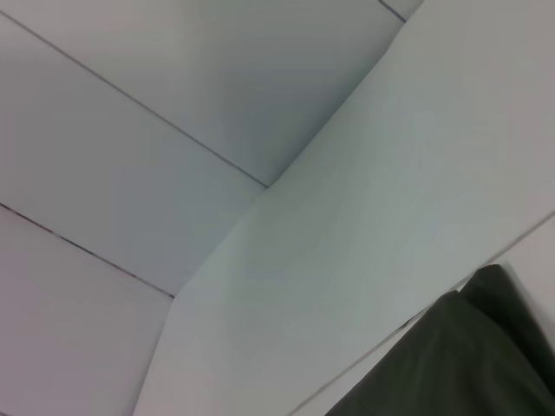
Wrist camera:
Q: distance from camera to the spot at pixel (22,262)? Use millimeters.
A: 1036mm
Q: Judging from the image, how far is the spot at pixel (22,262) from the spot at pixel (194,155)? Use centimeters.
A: 40.1cm
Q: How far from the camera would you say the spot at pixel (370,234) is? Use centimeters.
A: 56.9cm
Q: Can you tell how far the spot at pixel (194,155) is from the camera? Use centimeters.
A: 99.6cm
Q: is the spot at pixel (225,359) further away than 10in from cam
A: yes
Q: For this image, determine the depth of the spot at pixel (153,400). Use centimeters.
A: 93.4cm
